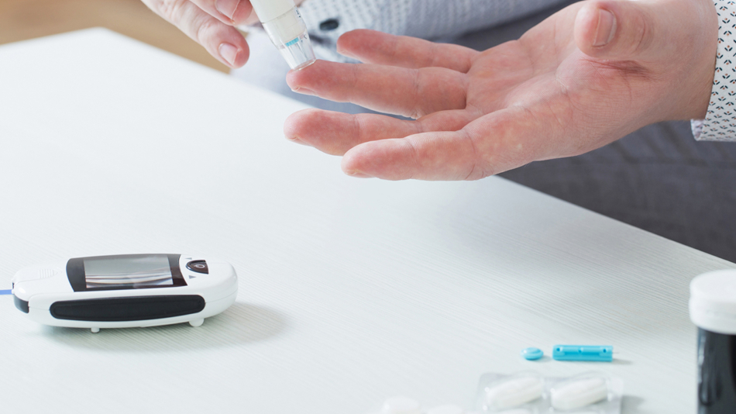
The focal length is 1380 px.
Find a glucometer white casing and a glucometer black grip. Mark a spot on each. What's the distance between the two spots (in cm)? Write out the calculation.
Glucometer white casing: pixel (125, 290), depth ≈ 56.8 cm
Glucometer black grip: pixel (127, 307), depth ≈ 56.8 cm
Gap in the image plane ≈ 0.7 cm
Depth gap = 56.8 − 56.8 = 0.0 cm
Distance = √(gap in the image plane² + depth gap²) = √(0.7² + 0.0²) = 0.7 cm
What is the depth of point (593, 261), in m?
0.635
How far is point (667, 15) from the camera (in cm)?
63.3
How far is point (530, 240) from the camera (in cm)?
65.8
